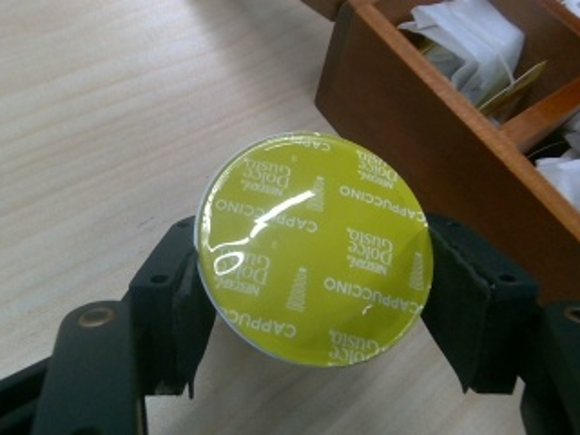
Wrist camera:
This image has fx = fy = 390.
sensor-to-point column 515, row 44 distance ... 14.1 centimeters
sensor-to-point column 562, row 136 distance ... 13.3 centimeters
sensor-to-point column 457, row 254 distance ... 8.2 centimeters
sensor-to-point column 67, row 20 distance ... 17.1 centimeters
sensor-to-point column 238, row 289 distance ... 8.0 centimeters
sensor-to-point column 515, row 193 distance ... 10.6 centimeters
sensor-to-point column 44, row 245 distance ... 12.9 centimeters
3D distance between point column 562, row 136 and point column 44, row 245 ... 17.7 centimeters
